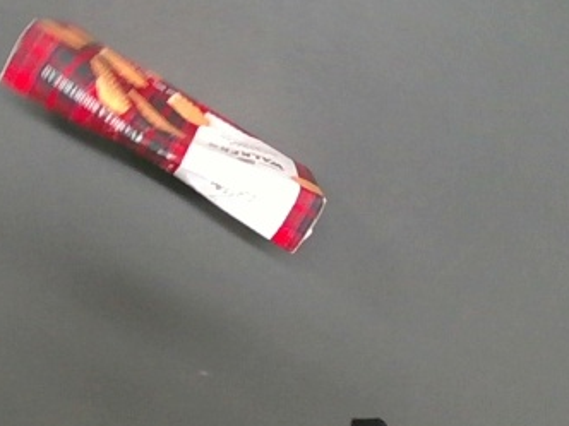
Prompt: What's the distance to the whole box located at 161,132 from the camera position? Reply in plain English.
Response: The camera is separated from the whole box located at 161,132 by 403 millimetres.

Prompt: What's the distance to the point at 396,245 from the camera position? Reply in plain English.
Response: The camera is separated from the point at 396,245 by 539 millimetres.

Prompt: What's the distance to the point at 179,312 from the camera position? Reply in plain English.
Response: The camera is separated from the point at 179,312 by 534 millimetres.

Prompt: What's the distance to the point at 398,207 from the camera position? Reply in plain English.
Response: The camera is separated from the point at 398,207 by 532 millimetres.

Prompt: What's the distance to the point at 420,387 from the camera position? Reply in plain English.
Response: The camera is separated from the point at 420,387 by 567 millimetres.

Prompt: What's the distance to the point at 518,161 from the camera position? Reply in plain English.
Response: The camera is separated from the point at 518,161 by 533 millimetres.

